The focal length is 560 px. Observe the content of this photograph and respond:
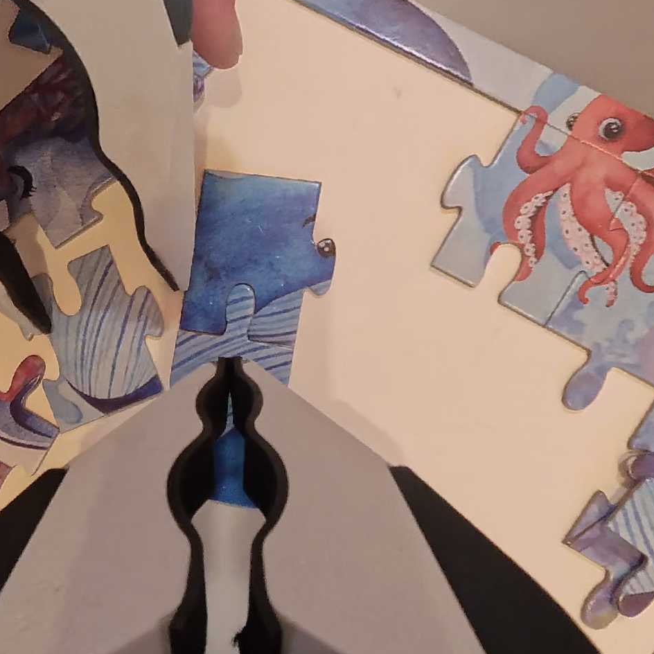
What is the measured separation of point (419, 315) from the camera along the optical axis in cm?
16.5

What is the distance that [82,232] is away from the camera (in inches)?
6.44

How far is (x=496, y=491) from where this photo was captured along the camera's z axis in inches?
6.22

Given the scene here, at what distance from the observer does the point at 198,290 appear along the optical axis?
0.532ft

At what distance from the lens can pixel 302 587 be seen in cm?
7.0

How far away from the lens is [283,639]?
0.064 metres

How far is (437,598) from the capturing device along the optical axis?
7.2 centimetres

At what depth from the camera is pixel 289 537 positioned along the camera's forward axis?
7.8cm

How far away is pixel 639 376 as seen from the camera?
0.542 ft
